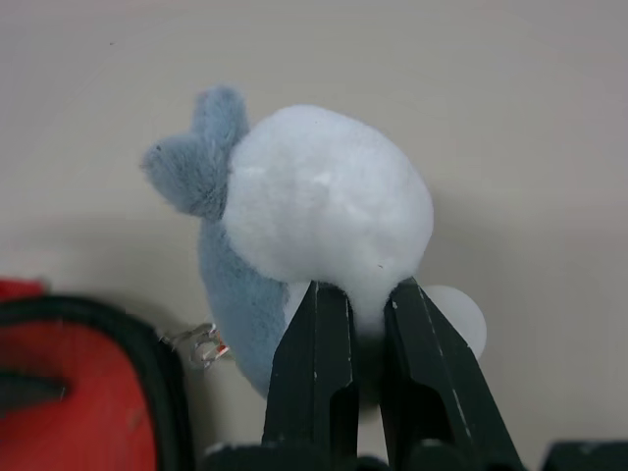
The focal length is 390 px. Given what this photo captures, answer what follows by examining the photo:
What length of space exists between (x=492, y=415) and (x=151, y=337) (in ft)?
0.427

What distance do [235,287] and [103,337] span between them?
3.53 inches

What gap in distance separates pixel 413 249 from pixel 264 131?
0.043 meters

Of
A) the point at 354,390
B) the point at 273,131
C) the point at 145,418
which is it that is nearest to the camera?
the point at 354,390

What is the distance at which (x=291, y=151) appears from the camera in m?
0.083

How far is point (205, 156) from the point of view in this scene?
0.090 m

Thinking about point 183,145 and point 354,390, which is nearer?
point 354,390

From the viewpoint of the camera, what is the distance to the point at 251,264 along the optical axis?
0.092 meters

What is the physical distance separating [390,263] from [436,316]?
0.013 meters

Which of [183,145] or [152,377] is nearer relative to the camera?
[183,145]

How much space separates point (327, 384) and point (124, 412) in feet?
0.389

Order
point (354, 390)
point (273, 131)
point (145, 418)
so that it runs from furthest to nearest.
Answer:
point (145, 418) → point (273, 131) → point (354, 390)

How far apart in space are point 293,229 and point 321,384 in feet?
0.110

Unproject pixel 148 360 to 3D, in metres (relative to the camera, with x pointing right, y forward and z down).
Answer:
(-0.061, 0.146, 0.047)

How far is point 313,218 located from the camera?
78 mm

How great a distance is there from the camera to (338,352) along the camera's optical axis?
0.064 metres

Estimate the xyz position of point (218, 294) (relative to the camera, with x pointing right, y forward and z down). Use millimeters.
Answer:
(-23, 99, 15)

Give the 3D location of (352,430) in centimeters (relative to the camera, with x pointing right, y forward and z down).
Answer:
(0.7, 6.3, 3.2)

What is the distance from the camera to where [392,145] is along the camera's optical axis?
0.085 m

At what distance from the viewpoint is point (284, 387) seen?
61 millimetres

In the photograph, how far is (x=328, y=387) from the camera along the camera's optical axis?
0.059 meters

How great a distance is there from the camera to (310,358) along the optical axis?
2.52 inches
